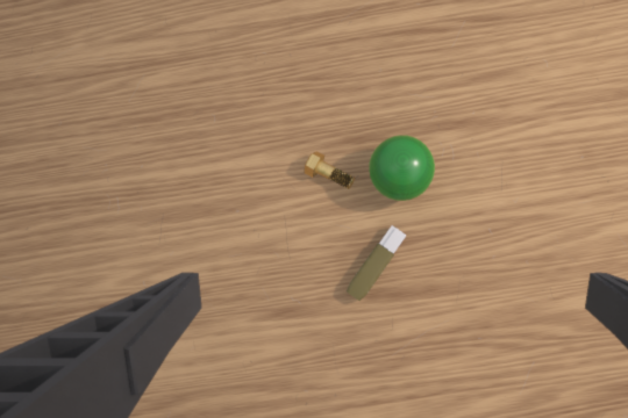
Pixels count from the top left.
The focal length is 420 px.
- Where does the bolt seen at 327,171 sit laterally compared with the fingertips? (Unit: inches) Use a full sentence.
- In the left-right direction, the bolt seen at 327,171 is displaced from the claw by 1.1 inches left.
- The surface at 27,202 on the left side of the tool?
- Yes
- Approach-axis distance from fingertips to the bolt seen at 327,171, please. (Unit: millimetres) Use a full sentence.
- Ignoring sideways offset, the bolt seen at 327,171 is ahead of the fingertips along the gripper's pointing direction by 185 millimetres.
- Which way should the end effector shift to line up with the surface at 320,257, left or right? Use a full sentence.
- The lateral correction needed for the surface at 320,257 is to the left.
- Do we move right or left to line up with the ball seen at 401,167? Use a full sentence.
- The side of the gripper that the ball seen at 401,167 is on is the right.
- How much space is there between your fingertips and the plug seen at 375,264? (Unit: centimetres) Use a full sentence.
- The plug seen at 375,264 lies roughly 17.0 centimetres from the fingertips.
